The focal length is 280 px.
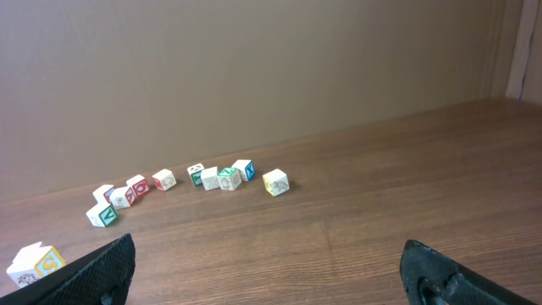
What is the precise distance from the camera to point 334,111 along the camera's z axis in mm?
617

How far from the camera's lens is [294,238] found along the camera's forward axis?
35.7 cm

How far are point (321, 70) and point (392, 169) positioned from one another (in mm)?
254

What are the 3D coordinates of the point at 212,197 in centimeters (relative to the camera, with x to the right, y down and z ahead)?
(-10.0, 8.1, 48.8)

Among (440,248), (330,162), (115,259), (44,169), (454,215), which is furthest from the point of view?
(44,169)

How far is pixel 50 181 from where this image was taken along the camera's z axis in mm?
654

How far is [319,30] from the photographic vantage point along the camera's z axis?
0.544 m

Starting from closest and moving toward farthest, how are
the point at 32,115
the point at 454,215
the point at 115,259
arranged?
the point at 115,259 < the point at 454,215 < the point at 32,115

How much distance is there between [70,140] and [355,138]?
0.627 m

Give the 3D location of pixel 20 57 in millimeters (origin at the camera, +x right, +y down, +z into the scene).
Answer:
(-485, -186, 534)

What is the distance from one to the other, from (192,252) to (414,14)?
0.594 metres

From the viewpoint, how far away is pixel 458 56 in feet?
1.902

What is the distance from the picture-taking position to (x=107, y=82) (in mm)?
563

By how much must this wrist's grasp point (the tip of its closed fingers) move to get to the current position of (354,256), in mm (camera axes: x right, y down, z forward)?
(98, 84, 218)

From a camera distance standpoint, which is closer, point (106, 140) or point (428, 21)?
point (428, 21)

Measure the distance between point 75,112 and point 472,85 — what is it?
87.4 centimetres

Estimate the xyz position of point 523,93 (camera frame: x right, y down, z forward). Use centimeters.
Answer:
(55.3, -12.6, 58.9)

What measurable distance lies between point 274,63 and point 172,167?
33.2 cm

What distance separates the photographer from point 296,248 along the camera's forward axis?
34.1 cm

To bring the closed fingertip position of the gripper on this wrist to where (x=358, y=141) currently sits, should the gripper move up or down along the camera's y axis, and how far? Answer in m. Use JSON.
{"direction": "up", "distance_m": 0.057}

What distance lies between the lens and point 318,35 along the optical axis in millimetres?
548

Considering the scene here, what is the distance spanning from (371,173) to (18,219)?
71.7 cm

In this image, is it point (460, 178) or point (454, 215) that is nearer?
point (454, 215)

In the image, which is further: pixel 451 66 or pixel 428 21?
pixel 451 66

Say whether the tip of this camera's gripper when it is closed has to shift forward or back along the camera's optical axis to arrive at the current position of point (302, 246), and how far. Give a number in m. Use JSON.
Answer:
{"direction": "forward", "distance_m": 0.248}

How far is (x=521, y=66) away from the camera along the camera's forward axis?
0.581 meters

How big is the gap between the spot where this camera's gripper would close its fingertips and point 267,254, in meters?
0.265
